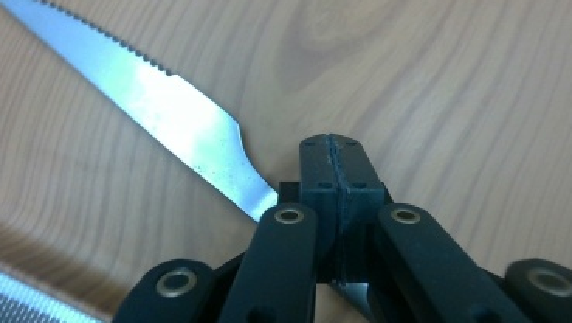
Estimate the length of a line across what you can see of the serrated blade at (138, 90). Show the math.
Actual size ~ 1.8 cm
Edge pixels: (123, 109), (157, 67)
Size in pixels = sqrt((157 - 123)**2 + (109 - 67)**2) = 54 px
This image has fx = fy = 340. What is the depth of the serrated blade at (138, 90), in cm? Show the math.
Depth = focal length * actual size / size in pixels = 340 * 1.8 / 54 = 11.3 cm
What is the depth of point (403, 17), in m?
0.117
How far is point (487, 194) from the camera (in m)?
0.113
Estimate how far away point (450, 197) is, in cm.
11.2
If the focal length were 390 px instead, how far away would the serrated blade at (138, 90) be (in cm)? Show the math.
Depth = focal length * actual size / size in pixels = 390 * 1.8 / 54 = 13.0 cm
